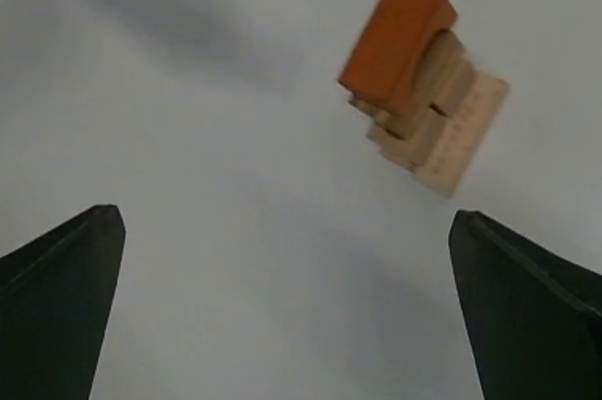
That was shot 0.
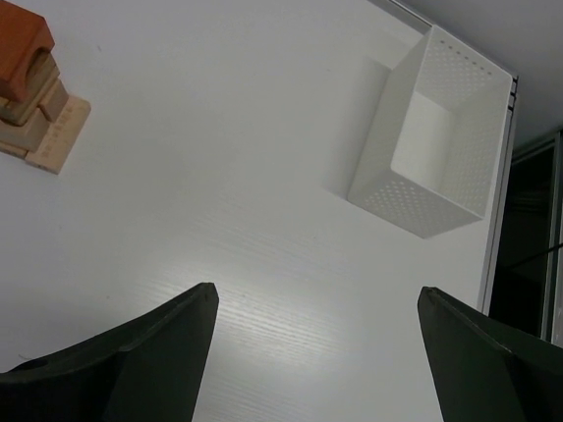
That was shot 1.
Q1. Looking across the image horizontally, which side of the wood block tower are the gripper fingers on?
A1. right

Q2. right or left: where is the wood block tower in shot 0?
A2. right

